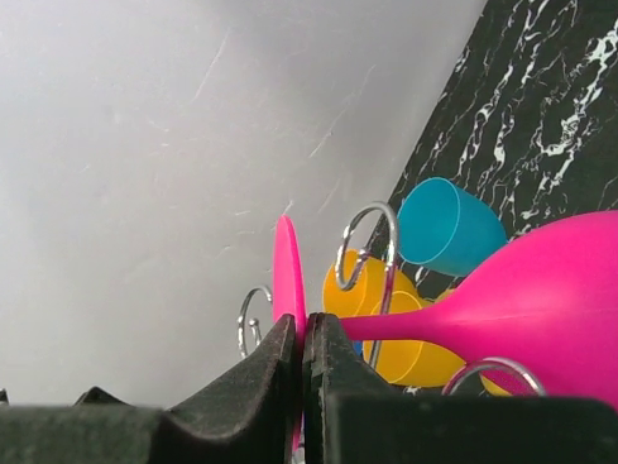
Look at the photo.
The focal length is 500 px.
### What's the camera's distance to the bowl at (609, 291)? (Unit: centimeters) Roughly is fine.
13 centimeters.

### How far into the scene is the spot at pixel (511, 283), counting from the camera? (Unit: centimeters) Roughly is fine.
14 centimeters.

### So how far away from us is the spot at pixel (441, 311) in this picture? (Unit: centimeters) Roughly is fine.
15 centimeters.

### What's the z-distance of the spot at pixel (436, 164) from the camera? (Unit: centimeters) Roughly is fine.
72 centimeters.

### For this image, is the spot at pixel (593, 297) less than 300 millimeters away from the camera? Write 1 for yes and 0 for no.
1

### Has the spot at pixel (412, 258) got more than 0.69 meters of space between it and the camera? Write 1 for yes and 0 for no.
0

